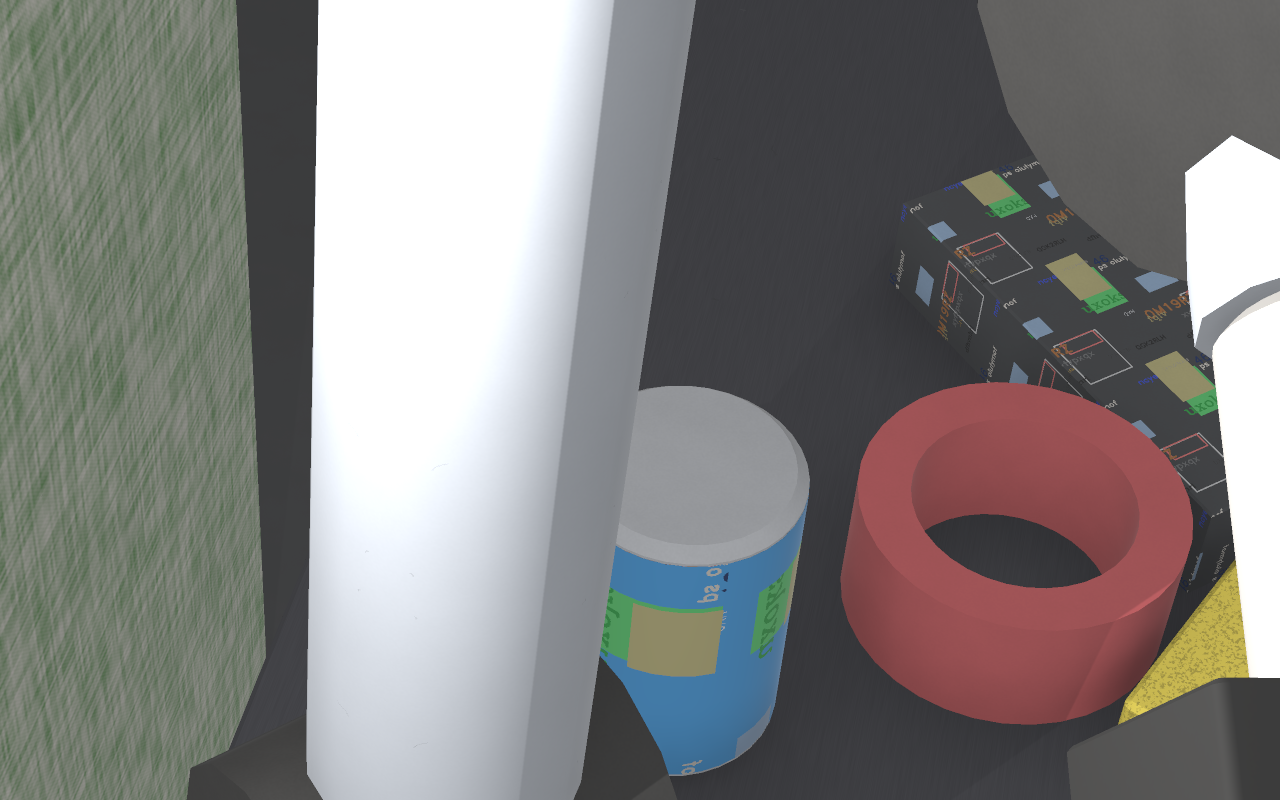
What's the 3D distance the can at (704,571) to the surface at (8,434)? Measure in millimeters.
434 millimeters
Is the can at (704,571) further away from the camera than the surface at (88,611)? Write 1 for yes and 0 for no.
0
how far apart the surface at (889,647) and the surface at (939,574)
Measure in millimeters.
38 millimeters
Is the gap between the camera and the surface at (939,574) smaller than 490 millimeters? Write 1 for yes and 0 for no.
0
